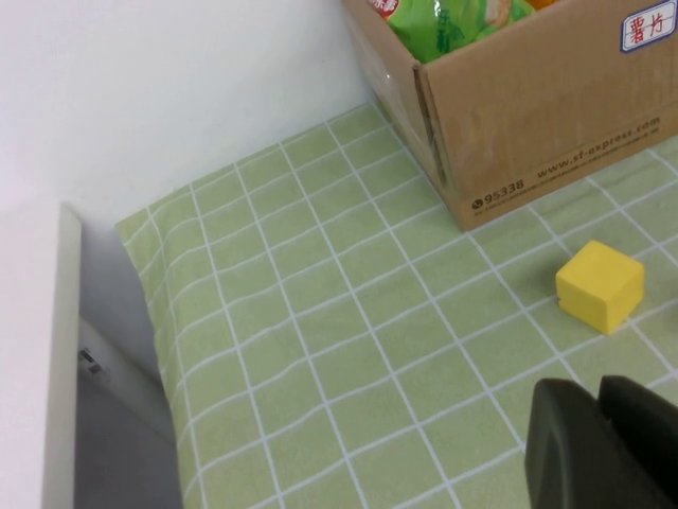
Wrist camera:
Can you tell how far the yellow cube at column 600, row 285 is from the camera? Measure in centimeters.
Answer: roughly 38.4 centimeters
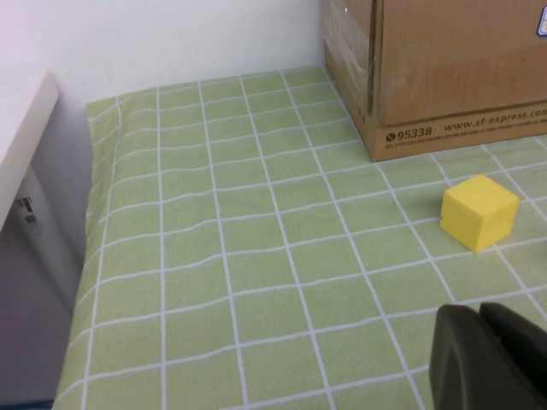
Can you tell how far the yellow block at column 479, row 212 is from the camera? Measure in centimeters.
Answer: roughly 35.8 centimeters
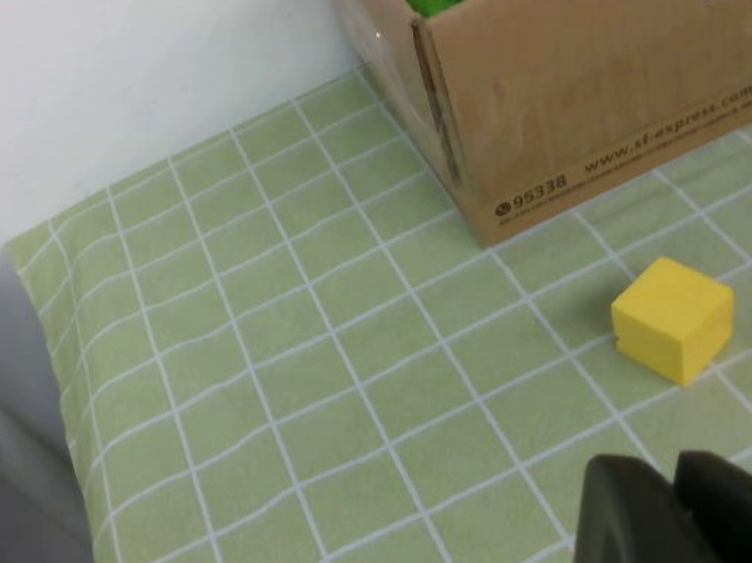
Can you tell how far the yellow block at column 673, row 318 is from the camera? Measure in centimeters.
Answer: roughly 38.3 centimeters
